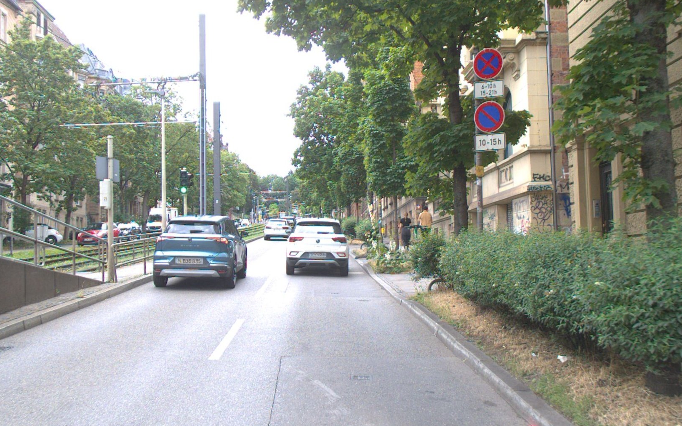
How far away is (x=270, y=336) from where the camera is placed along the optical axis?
9.05 metres

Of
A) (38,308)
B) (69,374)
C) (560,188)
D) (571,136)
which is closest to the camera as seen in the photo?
(571,136)

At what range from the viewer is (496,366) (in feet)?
21.6

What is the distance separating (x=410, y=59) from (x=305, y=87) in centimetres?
3132

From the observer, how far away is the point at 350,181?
123 feet

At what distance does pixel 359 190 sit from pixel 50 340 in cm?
2951

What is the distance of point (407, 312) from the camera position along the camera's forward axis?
11.5m

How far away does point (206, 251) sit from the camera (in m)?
13.9

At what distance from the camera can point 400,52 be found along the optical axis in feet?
45.0

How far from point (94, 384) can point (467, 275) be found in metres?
4.51

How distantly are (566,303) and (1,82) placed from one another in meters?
42.3

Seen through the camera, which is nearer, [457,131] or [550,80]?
[457,131]

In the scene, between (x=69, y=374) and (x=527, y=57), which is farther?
(x=527, y=57)

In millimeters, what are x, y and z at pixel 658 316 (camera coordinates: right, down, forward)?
(1940, 600, 4186)

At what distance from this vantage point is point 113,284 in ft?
46.4

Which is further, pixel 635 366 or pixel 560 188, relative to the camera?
pixel 560 188

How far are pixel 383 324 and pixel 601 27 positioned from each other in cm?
594

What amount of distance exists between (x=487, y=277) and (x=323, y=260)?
10.9 m

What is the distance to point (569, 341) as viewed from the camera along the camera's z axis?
19.8ft

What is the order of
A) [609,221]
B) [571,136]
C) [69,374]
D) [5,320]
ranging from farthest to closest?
[609,221], [5,320], [69,374], [571,136]

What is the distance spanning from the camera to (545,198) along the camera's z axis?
1697 cm

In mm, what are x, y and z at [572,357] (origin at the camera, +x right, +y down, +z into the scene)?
(2091, 1247, 6181)

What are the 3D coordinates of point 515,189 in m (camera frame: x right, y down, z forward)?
(4.60, -0.59, 18.04)
